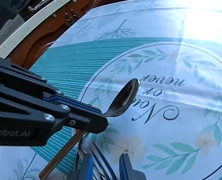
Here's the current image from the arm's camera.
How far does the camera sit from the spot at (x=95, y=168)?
It's 0.135 m away.
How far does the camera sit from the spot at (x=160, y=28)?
It's 0.256 m away.
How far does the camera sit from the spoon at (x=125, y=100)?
It's 0.145 m away.
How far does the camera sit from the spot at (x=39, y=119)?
It's 0.080 m away.
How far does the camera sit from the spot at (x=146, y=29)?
It's 0.272 m away.
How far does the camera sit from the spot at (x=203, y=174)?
It's 0.095 m away.
